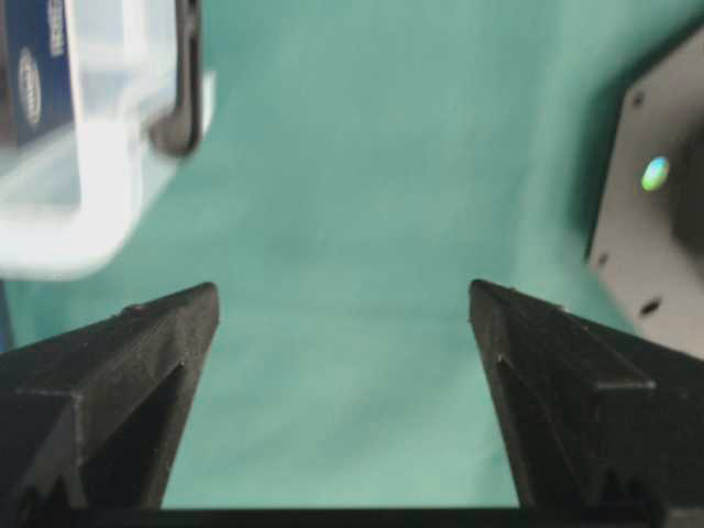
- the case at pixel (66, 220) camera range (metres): 0.227
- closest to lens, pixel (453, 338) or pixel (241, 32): pixel (241, 32)
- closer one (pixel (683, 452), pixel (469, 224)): pixel (683, 452)
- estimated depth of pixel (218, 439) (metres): 0.428
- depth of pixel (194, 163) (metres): 0.364
